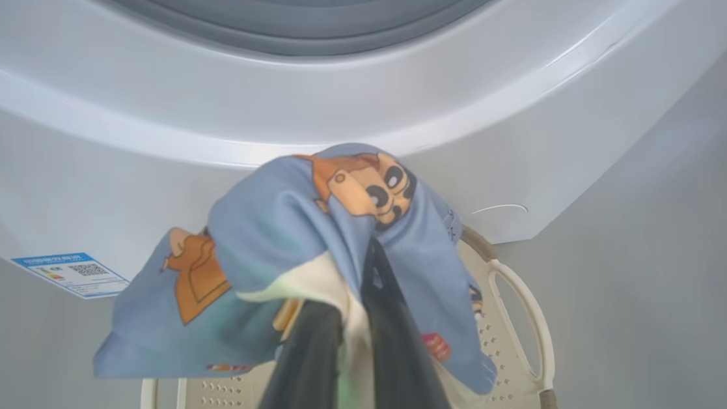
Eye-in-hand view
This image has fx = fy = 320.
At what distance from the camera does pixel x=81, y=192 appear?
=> About 24.1cm.
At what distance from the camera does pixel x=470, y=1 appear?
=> About 16.1cm.
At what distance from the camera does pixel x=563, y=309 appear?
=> About 38.7cm.
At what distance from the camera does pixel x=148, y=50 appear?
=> About 17.0cm.
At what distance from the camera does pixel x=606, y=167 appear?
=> About 26.6cm.
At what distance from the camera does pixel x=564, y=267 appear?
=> About 41.4cm.
